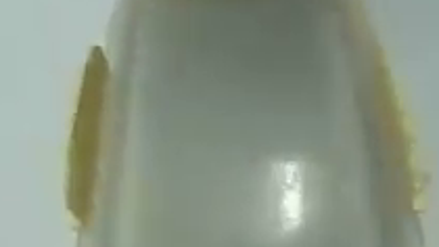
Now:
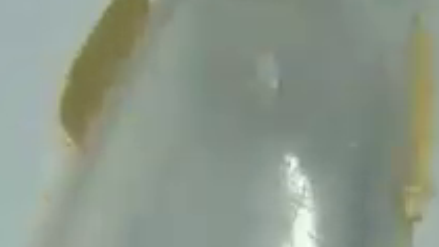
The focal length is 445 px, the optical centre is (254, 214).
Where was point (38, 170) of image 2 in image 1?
out of view
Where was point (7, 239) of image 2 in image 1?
out of view
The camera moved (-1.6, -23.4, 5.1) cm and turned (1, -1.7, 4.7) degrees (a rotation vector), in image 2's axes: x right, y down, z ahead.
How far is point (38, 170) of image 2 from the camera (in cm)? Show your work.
In image 1: out of view, so can't triangulate
Estimated depth ≈ 21.2 cm
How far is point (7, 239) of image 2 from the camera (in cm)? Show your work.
In image 1: out of view, so can't triangulate
Estimated depth ≈ 19.9 cm
